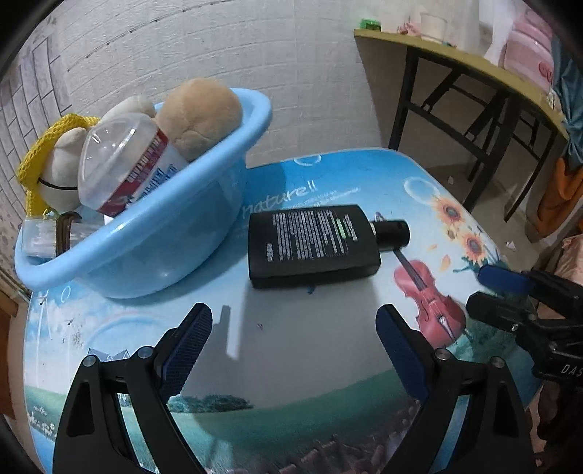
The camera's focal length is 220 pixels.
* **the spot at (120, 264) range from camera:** 4 inches.
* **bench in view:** Yes.
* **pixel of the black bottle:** (313, 245)
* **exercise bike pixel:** Not in the image.
